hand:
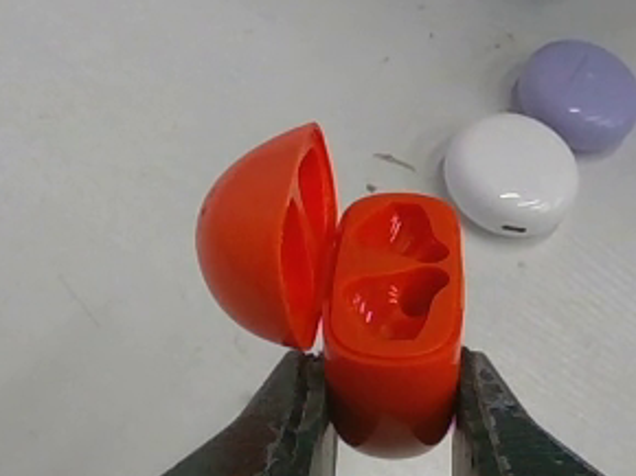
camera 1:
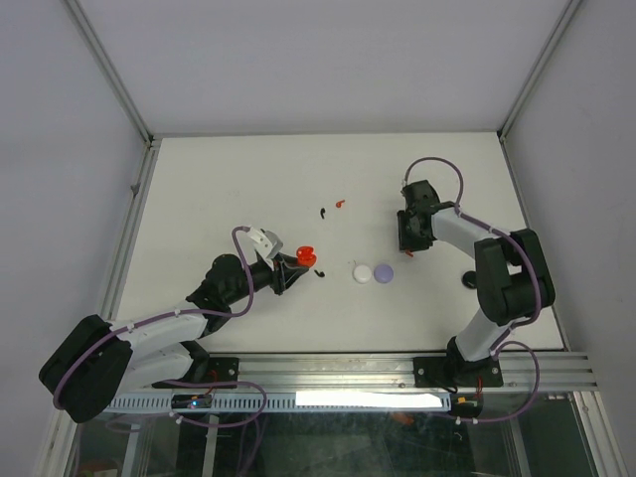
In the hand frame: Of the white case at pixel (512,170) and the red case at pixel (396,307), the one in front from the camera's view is the red case.
